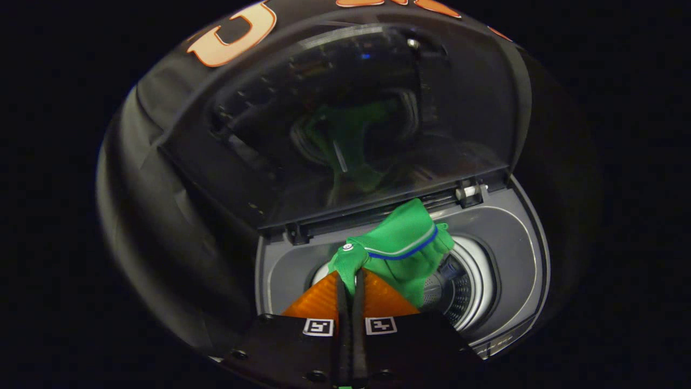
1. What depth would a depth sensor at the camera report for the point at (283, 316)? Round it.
about 7 centimeters
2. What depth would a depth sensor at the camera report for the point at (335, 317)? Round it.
about 8 centimeters
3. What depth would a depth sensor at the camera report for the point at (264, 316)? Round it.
about 6 centimeters
